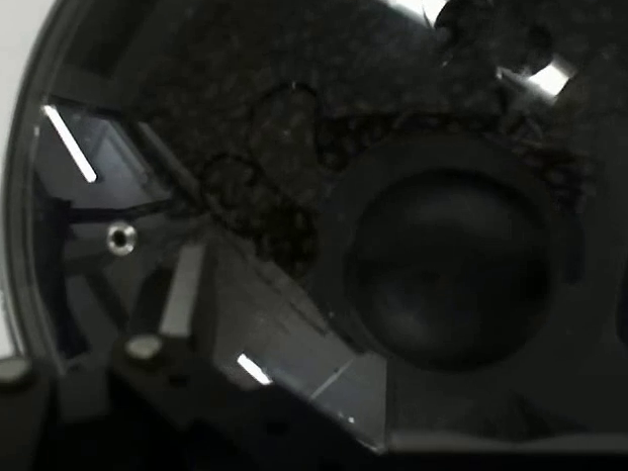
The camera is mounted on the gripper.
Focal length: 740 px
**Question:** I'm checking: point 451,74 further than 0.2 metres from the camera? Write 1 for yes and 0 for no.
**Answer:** 1

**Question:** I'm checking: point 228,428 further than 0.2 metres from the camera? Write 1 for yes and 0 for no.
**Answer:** 0

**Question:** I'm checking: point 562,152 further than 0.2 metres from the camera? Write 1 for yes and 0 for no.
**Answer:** 1

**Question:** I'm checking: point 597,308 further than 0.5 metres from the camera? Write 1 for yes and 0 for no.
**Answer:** 0

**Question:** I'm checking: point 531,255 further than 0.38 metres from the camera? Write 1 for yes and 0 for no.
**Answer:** 0

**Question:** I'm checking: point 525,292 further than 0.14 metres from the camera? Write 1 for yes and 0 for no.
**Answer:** 1

